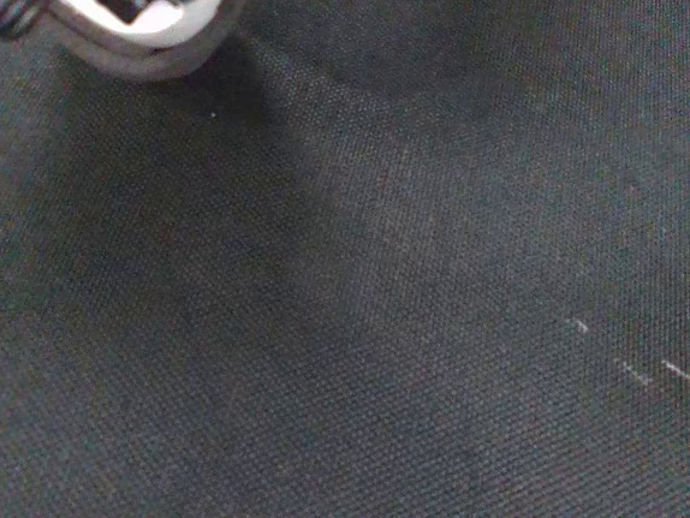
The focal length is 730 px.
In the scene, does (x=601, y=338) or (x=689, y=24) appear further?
(x=689, y=24)

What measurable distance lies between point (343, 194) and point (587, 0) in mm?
64

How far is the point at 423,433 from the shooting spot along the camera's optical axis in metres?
0.095

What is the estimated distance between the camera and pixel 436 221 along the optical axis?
0.112 metres

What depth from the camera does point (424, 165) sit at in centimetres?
11.7

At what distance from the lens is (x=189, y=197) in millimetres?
110

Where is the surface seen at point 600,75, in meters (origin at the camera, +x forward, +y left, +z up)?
(0.128, -0.044, 0.032)

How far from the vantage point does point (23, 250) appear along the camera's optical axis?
0.340ft

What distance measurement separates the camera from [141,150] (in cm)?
11.4

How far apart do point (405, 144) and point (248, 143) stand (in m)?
0.025

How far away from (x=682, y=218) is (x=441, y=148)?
38 millimetres

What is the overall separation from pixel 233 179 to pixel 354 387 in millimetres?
38

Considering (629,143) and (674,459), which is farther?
(629,143)

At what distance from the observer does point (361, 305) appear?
0.339 ft

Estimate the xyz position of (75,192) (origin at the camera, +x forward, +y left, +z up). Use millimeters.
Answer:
(109, 40, 10)

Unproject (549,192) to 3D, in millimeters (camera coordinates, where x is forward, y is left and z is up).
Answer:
(116, -32, 10)

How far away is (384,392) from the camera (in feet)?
0.319

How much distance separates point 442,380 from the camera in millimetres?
99

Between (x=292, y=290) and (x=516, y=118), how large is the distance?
0.049 meters

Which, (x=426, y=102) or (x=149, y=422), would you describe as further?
(x=426, y=102)
